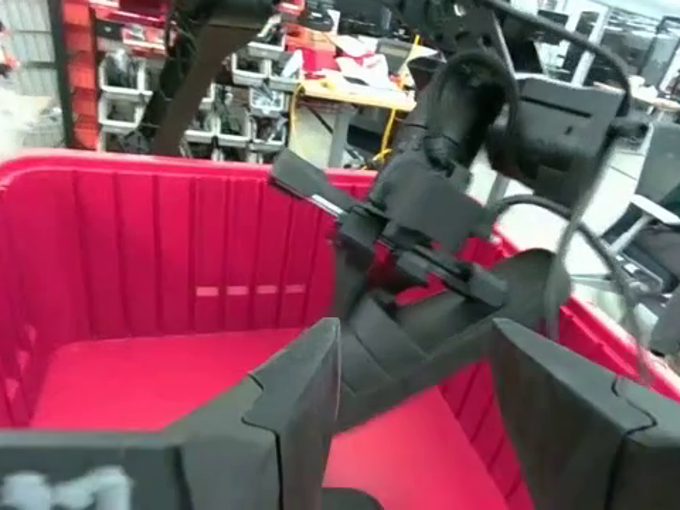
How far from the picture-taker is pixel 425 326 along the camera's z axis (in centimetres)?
31.0

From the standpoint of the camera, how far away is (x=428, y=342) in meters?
0.306

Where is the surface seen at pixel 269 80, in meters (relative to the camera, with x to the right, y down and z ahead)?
(-0.304, -0.767, 2.040)

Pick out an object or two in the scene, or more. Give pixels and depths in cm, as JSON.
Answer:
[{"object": "bin", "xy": [395, 451], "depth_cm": 42.6}]

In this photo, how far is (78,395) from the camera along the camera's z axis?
429 millimetres

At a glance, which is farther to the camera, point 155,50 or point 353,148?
point 353,148

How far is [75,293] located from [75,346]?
0.200 feet

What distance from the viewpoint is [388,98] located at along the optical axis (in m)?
2.226

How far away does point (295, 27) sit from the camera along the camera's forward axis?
2.047 metres

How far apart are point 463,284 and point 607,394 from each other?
0.250m

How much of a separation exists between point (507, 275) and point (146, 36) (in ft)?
6.866

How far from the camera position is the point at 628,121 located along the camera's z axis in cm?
26.0

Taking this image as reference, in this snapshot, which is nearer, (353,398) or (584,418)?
(584,418)

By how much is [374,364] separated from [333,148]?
97.75 inches

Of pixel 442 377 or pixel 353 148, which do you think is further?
pixel 353 148

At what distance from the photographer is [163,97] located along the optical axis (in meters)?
0.500

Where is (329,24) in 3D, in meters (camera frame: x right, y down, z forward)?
(-0.054, -1.251, 2.504)

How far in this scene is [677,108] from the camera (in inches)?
188.54
